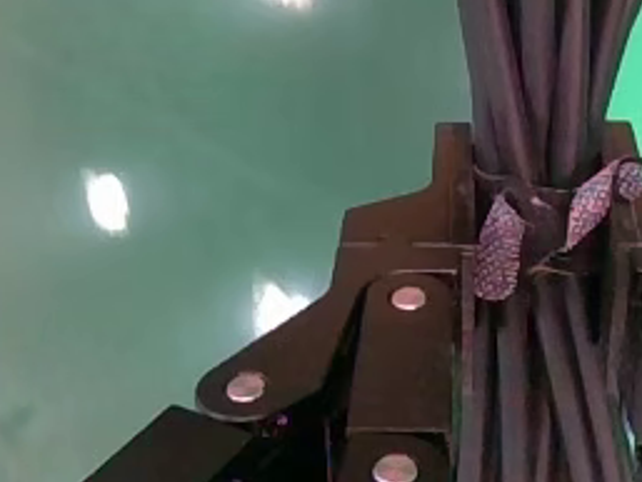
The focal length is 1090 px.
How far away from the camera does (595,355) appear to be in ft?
0.466

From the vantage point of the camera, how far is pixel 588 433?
14.1 cm

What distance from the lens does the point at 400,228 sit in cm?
14.3

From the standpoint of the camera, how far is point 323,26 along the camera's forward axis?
0.523 m

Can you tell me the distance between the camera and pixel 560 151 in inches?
5.58

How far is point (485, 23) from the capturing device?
0.138 metres

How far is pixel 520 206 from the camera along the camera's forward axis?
14.2 centimetres

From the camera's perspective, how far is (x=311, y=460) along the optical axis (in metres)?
0.115

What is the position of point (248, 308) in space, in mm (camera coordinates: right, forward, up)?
(-41, 670, -39)

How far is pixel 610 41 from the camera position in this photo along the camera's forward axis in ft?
0.453
